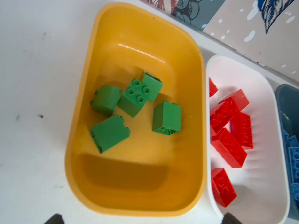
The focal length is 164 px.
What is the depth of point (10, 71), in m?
0.208
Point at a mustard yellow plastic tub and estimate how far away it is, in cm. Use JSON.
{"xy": [136, 49], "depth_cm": 27.6}
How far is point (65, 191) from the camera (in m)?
0.201
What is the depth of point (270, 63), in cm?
46.5
